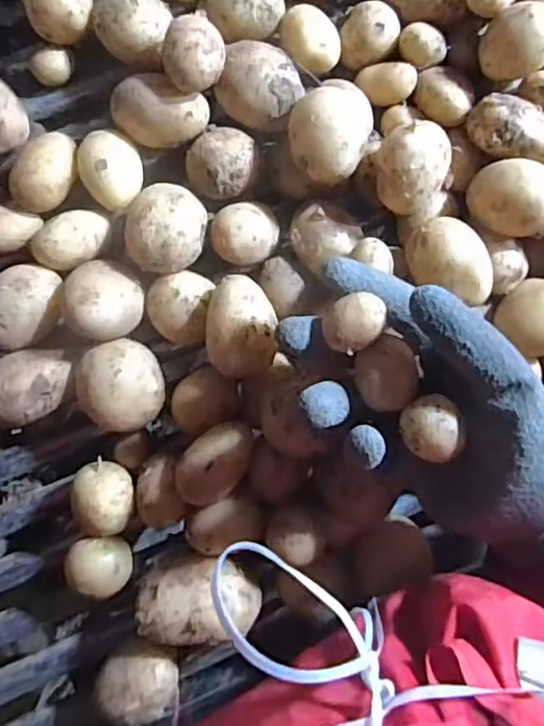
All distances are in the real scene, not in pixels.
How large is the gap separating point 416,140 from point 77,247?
21.0cm

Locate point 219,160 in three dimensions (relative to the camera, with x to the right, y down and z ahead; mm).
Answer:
(-32, -128, 340)

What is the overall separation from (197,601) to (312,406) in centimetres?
14.8

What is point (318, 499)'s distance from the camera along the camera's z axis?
1.202ft

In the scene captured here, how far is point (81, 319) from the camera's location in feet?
1.088

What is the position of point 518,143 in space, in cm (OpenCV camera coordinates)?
(14.7, -13.5, 32.8)

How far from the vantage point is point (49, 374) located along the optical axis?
0.357m

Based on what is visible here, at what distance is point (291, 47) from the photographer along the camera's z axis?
34.5 centimetres

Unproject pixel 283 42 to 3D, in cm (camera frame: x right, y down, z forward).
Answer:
(0.7, -21.4, 35.0)

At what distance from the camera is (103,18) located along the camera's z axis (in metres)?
0.332

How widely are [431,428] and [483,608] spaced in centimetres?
7.8

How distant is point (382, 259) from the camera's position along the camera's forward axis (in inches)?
13.11

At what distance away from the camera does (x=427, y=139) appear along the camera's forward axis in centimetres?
31.4

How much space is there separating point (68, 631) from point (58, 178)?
11.44 inches

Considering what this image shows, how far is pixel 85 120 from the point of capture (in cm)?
37.6

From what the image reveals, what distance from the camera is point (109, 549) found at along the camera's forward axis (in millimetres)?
377
